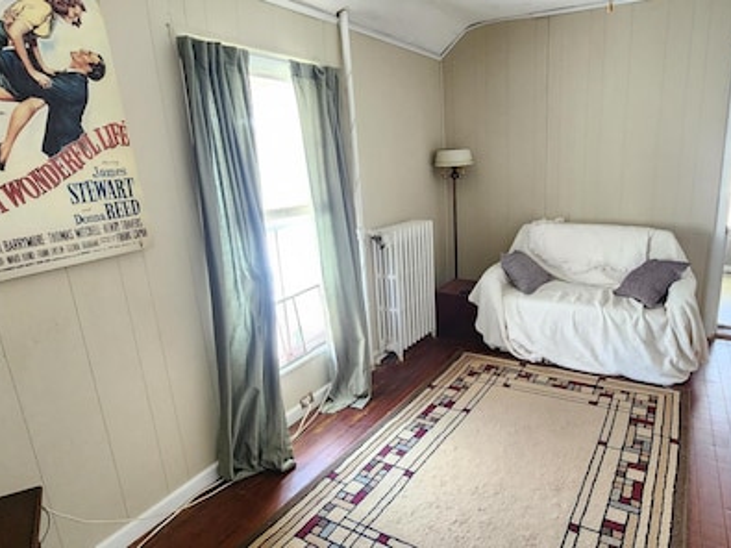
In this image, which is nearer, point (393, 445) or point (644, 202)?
point (393, 445)

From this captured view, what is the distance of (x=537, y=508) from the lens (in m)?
1.87

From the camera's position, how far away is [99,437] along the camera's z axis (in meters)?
1.86

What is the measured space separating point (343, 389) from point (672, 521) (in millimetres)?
1762

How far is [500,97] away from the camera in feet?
12.0

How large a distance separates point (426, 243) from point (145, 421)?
2075 millimetres

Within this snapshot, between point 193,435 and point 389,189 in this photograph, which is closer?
point 193,435

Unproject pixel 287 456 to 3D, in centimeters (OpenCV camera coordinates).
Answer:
(-35, 86, 232)

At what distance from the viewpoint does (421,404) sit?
2765 millimetres

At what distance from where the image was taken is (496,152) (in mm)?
3782

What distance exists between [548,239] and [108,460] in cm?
293

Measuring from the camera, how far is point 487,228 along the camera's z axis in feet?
13.1

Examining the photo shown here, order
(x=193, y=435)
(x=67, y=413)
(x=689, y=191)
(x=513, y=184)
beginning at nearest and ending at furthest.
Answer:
(x=67, y=413)
(x=193, y=435)
(x=689, y=191)
(x=513, y=184)

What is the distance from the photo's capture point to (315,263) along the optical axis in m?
2.77

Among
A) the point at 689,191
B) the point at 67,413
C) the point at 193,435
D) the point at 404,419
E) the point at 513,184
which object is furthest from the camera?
the point at 513,184

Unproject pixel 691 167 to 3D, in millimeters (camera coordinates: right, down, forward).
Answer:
(2269, -742, 3074)

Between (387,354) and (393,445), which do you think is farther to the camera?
(387,354)

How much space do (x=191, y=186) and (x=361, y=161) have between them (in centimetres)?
124

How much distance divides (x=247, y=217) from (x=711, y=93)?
120 inches

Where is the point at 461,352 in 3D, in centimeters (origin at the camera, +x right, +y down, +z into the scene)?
(71, 57, 341)

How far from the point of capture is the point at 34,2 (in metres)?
1.55

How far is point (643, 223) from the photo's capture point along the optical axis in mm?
3329

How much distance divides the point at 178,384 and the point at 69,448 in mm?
420
